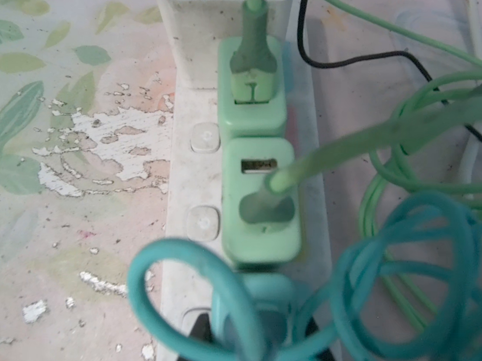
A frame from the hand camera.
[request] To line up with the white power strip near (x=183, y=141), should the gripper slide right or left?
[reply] left
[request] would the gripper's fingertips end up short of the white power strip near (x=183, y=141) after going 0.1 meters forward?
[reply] no
